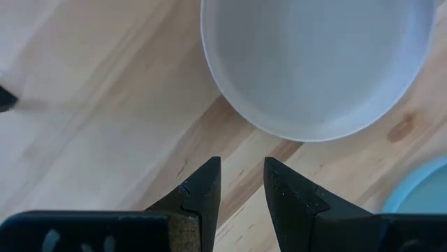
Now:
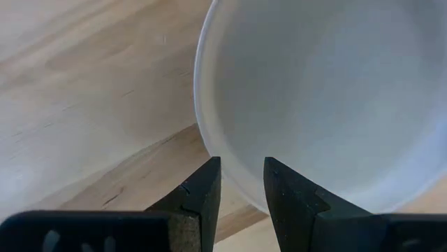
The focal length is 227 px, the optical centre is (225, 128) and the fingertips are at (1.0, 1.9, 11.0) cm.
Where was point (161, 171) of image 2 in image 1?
[209, 138]
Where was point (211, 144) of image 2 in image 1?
[239, 107]
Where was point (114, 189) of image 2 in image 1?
[181, 163]
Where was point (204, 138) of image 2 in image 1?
[232, 104]
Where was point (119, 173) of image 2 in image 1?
[179, 150]
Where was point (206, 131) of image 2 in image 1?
[231, 100]
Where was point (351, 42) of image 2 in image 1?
out of view
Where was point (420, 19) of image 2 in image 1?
out of view
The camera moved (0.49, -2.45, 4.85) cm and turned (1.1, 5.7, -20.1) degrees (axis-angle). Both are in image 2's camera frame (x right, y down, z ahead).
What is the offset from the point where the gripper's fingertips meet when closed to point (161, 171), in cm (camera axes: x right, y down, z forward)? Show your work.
Same point in image 1: (209, 138)
Lens distortion: small
With the camera's turn undone = (209, 138) rotated by (-1.1, -5.7, 20.1) degrees = (183, 132)
Disparity in y = 132 − 171 = -39 px
Pixels from centre = 132 − 128 = 4 px
Depth = (focal length × move down − pixels from centre × move ahead) / disparity = (227 × (-2.45) − 4 × 4.85) / (-39) = (-556.15 − 19.4) / (-39) = -575.55 / (-39) = 14.8 cm
Right of the camera = (x − centre x) × depth / focal length = (161 − 225) × 14.8 / 227 = -4.2 cm
Down from the camera = (y − centre y) × depth / focal length = (171 − 128) × 14.8 / 227 = 2.8 cm
Offset = (right, down, depth) − fingertips = (-4.2, 2.8, 14.8) − (1.0, 1.9, 11.0) = (-5.2, 0.9, 3.8) cm
Between the fingers? no
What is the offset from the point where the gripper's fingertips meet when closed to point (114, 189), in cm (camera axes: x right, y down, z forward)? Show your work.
Same point in image 1: (181, 163)
Lens distortion: small
With the camera's turn undone = (181, 163) rotated by (-1.1, -5.7, 20.1) degrees = (147, 147)
Disparity in y = 147 − 189 = -42 px
Pixels from centre = 147 − 128 = 19 px
Depth = (focal length × move down − pixels from centre × move ahead) / disparity = (227 × (-2.45) − 19 × 4.85) / (-42) = (-556.15 − 92.15) / (-42) = -648.3 / (-42) = 15.4 cm
Right of the camera = (x − centre x) × depth / focal length = (114 − 225) × 15.4 / 227 = -7.5 cm
Down from the camera = (y − centre y) × depth / focal length = (189 − 128) × 15.4 / 227 = 4.1 cm
Offset = (right, down, depth) − fingertips = (-7.5, 4.1, 15.4) − (1.0, 1.9, 11.0) = (-8.5, 2.2, 4.4) cm
Between the fingers? no
